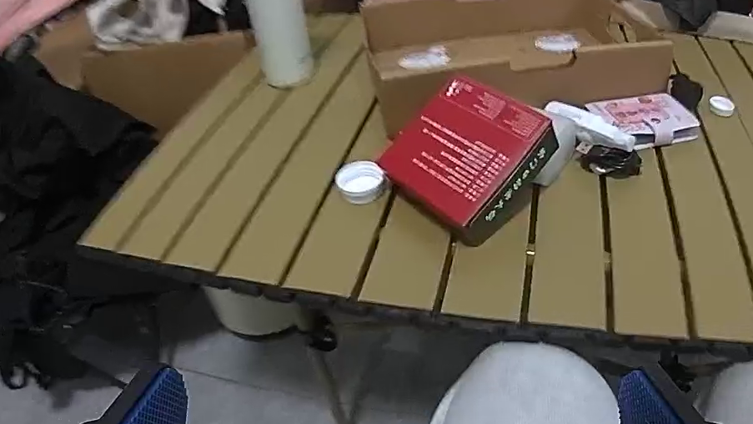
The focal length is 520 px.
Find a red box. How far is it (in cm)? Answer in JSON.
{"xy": [470, 153], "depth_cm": 36.7}
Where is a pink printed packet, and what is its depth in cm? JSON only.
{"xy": [642, 110], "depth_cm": 45.3}
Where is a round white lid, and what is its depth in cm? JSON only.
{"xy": [361, 179], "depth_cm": 41.6}
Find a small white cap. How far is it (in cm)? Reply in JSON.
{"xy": [722, 107], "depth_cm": 46.1}
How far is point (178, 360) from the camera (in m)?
0.87
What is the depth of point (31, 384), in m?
0.84
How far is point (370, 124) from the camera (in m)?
0.50
